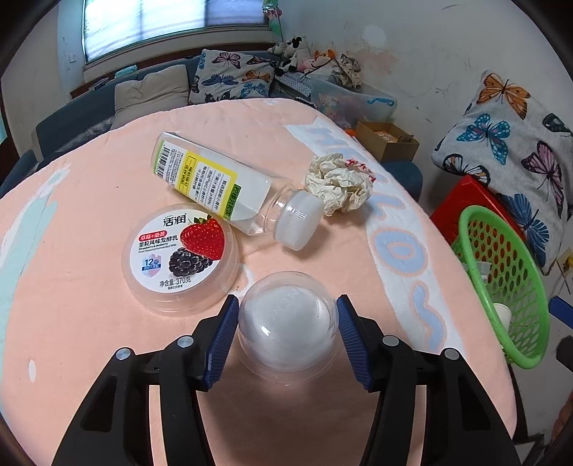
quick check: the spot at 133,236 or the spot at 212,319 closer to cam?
The spot at 212,319
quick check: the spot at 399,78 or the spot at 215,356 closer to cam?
The spot at 215,356
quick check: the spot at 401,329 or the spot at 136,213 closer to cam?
The spot at 401,329
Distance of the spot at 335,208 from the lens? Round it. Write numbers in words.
Seventeen centimetres
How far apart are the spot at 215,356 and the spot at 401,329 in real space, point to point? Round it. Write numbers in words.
Thirteen centimetres
